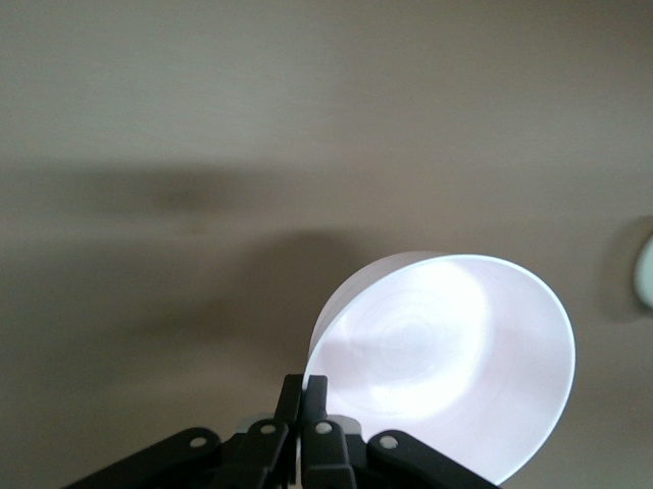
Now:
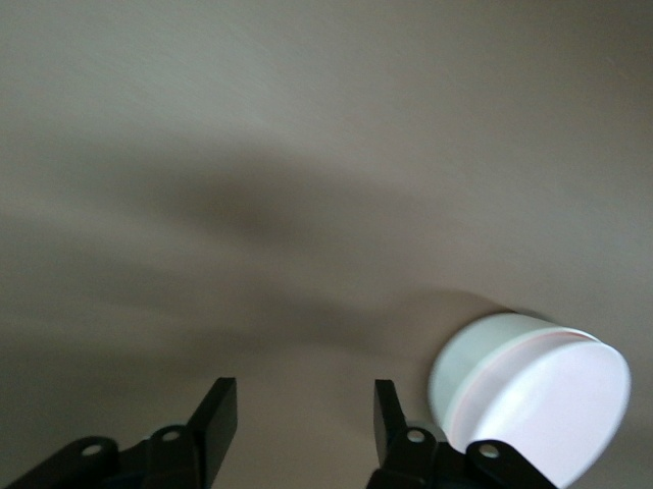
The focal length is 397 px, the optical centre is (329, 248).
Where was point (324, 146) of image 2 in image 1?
[572, 149]
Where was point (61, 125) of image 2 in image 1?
[450, 187]
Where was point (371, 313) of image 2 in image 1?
[603, 240]
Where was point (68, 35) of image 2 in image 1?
[451, 136]
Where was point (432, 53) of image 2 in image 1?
[621, 73]
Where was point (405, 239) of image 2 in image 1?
[617, 189]
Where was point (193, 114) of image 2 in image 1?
[509, 156]
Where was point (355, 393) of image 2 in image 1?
[599, 295]
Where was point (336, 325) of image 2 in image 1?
[586, 255]
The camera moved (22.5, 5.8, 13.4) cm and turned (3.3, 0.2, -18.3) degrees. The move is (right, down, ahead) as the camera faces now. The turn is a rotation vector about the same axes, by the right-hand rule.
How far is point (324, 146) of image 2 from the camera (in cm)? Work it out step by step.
Same point in image 1: (572, 149)
Lens distortion: small
Without the rotation = (572, 149) rotated by (-3.3, -0.2, 18.3) degrees = (583, 253)
Disparity in x = 583 - 324 = 259 px
Pixels from centre = 583 - 329 = 254 px
Depth = (focal length * move right - pixels from centre * move ahead) / disparity = (397 * 22.5 - 254 * 13.4) / 259 = (8932.5 - 3403.6) / 259 = 5528.9 / 259 = 21.3 cm
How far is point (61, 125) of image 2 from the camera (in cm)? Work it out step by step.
Same point in image 1: (450, 187)
Lens distortion: small
Without the rotation = (450, 187) rotated by (-3.3, -0.2, 18.3) degrees = (457, 250)
Disparity in x = 457 - 61 = 396 px
Pixels from centre = 457 - 329 = 128 px
Depth = (focal length * move right - pixels from centre * move ahead) / disparity = (397 * 22.5 - 128 * 13.4) / 396 = (8932.5 - 1715.2) / 396 = 7217.3 / 396 = 18.2 cm
